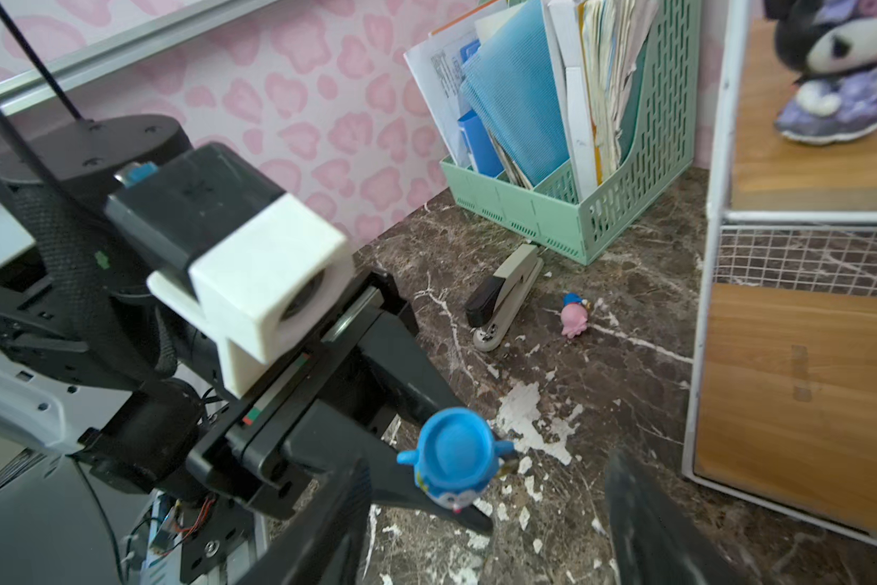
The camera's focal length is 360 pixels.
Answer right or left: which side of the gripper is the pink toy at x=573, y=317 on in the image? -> Right
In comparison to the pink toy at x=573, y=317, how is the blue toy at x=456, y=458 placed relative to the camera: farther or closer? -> Closer
